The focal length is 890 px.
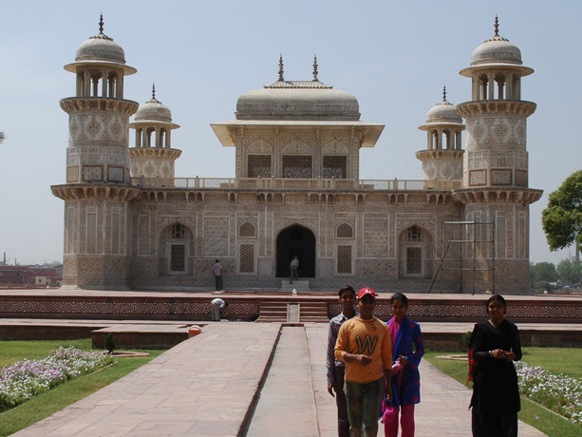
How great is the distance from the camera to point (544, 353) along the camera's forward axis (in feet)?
52.5

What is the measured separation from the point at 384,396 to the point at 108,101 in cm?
2546

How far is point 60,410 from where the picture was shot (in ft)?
27.5

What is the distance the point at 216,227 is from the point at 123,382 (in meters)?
22.2

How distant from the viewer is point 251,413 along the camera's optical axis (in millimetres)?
8568

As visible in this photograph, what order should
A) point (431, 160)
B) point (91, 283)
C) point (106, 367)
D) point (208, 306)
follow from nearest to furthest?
point (106, 367)
point (208, 306)
point (91, 283)
point (431, 160)

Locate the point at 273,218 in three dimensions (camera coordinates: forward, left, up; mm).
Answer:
(32057, 618, 17)

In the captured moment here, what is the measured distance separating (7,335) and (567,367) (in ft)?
34.8

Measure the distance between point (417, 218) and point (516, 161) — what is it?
4091 millimetres

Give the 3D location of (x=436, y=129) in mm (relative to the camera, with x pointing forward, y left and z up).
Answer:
(39205, -6394, 3909)

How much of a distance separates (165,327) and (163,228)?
598 inches

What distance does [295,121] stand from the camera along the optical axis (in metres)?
34.4

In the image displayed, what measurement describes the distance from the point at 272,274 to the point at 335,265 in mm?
2267

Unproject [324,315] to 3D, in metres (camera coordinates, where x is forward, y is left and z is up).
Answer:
(21.31, -0.79, -2.33)

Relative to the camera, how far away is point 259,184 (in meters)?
32.2

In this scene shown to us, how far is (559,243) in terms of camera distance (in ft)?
132

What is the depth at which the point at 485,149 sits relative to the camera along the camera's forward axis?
30.3 metres

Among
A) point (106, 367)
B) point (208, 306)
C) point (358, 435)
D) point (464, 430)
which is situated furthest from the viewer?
point (208, 306)

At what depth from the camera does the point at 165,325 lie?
18.2 m

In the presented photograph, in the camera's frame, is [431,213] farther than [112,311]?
Yes

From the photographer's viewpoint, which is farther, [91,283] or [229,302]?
[91,283]

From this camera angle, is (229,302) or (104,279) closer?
(229,302)

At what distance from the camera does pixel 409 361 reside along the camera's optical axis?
6.24 m
